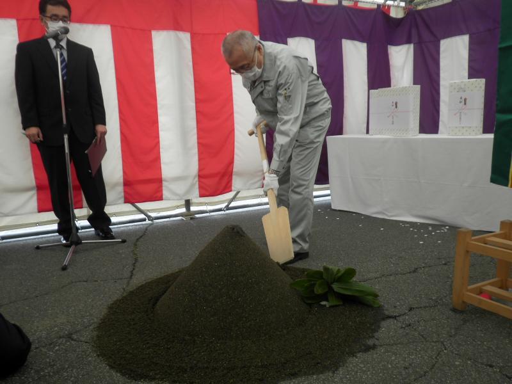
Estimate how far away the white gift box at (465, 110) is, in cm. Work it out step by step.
Edge pixels: (467, 79), (465, 135)
True size ≈ 37.3 cm
Size in the image = sqrt((467 - 465)^2 + (135 - 79)^2) = 56 px
Focal length ≈ 410 px
Distance from the camera = focal length * true size / size in the image = 410 * 37.3 / 56 = 273.1 cm
